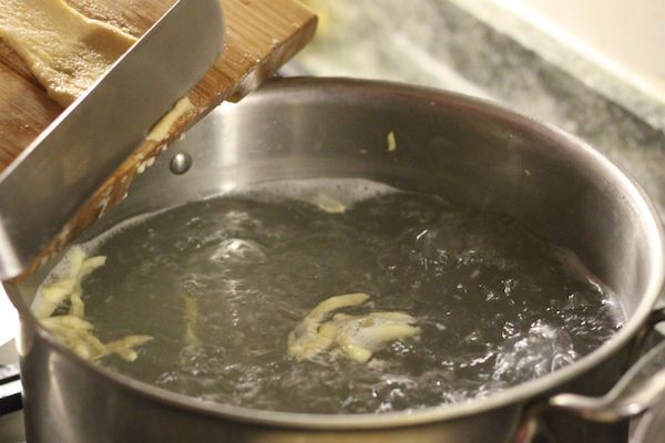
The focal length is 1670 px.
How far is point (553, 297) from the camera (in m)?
0.854
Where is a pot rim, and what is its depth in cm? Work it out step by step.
Location: (438, 410)
Opposite edges: (96, 374), (651, 206)
Apparent size = √((651 − 96)² + (374 − 206)²) = 580 px
Physical size ≈ 24.0 cm
Depth = focal length × physical size ÷ apparent size = 1670 × 24.0 ÷ 580 = 69.1 cm
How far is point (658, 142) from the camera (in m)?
0.985
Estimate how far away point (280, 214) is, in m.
0.919
